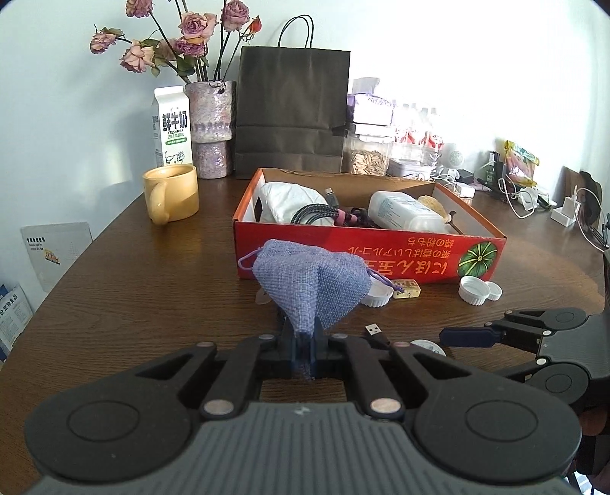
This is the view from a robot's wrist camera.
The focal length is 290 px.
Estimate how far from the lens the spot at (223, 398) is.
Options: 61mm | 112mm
61mm
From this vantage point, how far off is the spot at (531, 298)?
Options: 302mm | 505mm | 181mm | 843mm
302mm
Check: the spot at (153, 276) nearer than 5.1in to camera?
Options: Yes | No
No
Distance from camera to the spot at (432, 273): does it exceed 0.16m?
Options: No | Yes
Yes
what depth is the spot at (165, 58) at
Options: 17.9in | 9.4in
17.9in
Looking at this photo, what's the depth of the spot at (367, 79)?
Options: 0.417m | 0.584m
0.584m
